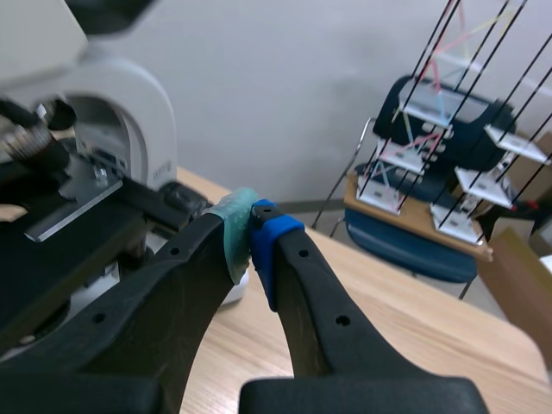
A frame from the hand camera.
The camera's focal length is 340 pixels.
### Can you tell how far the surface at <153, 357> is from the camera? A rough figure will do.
~7 centimeters

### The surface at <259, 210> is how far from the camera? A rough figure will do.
~12 centimeters

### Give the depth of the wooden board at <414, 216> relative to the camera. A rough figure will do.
~116 centimeters

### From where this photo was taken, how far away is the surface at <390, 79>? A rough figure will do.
~129 centimeters

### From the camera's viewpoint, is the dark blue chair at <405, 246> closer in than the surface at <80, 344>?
no

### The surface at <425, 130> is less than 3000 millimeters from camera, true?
yes

